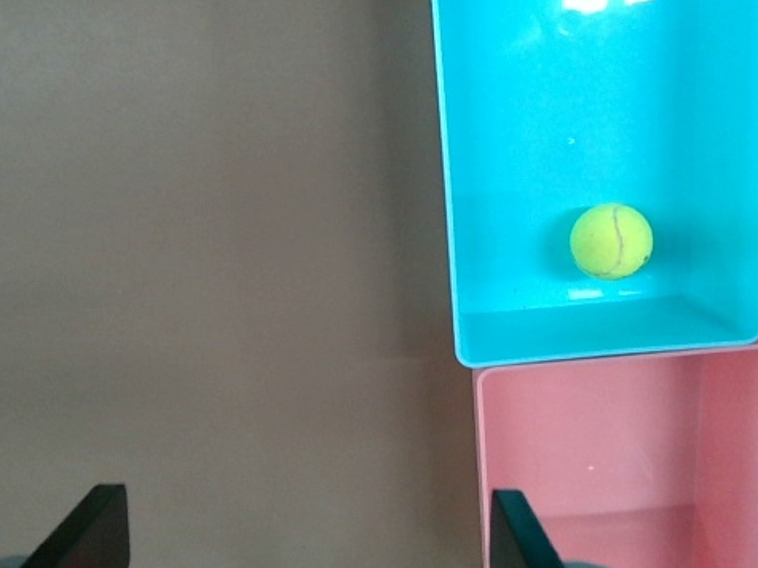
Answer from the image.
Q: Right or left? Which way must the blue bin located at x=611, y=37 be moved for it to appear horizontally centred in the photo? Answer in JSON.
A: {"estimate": "left"}
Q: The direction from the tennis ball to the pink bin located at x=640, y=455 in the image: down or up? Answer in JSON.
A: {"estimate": "down"}
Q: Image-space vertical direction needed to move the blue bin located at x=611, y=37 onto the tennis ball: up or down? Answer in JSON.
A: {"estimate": "down"}
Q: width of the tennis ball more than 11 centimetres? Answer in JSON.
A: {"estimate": false}
